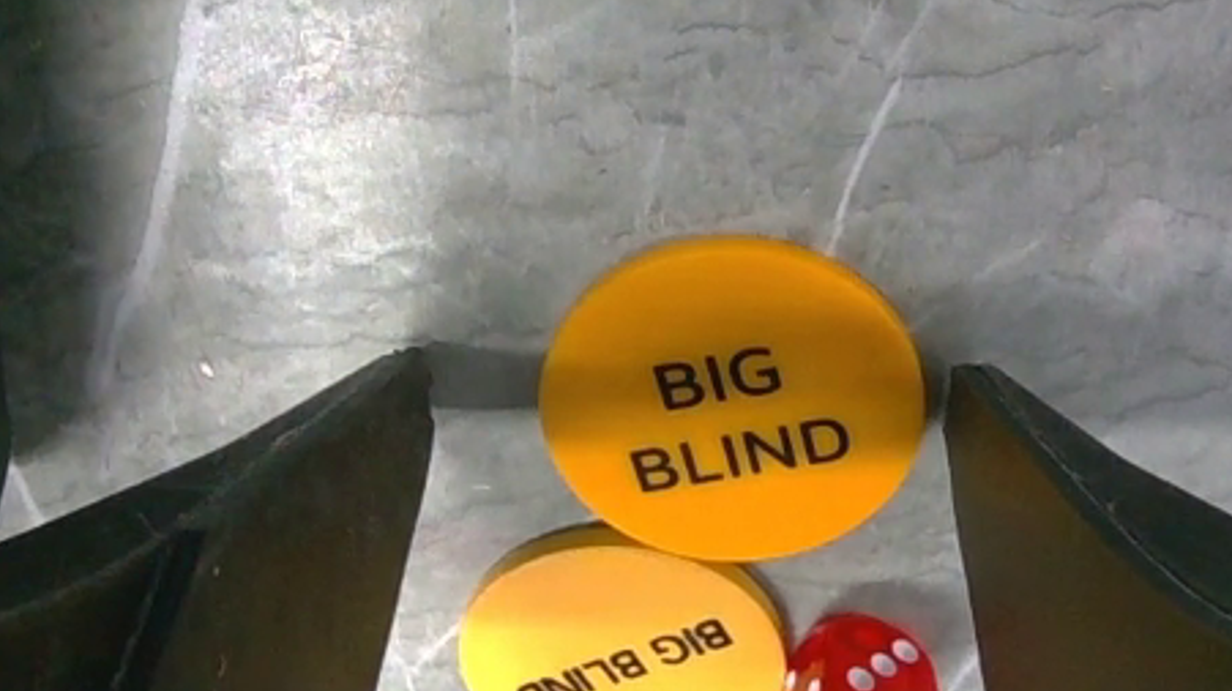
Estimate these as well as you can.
Operator: Find the distance between the yellow disc at (736, 375) and the camera. (Unit: centimetres) Number only.
Robot: 15
Operator: Tell me the width of the yellow disc at (736, 375) in the real world. (Unit: centimetres) Number only.
Robot: 5
